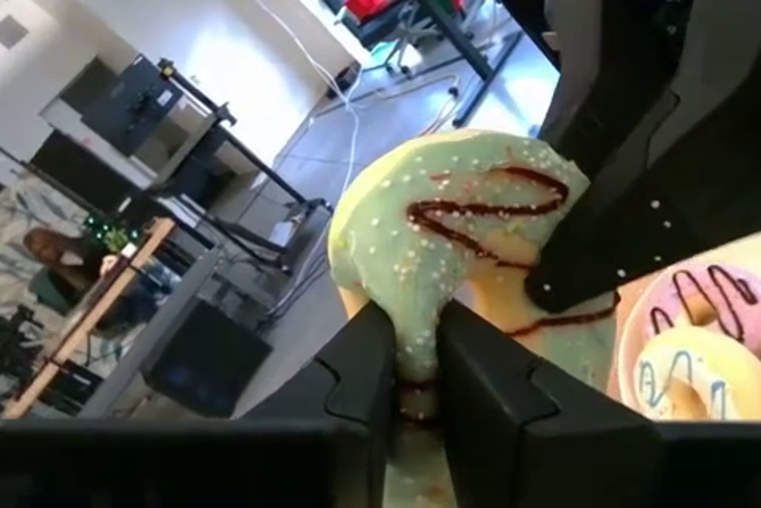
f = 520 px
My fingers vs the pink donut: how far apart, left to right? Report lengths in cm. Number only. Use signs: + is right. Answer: 22.2
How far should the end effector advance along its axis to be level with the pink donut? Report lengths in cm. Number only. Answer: 20.7
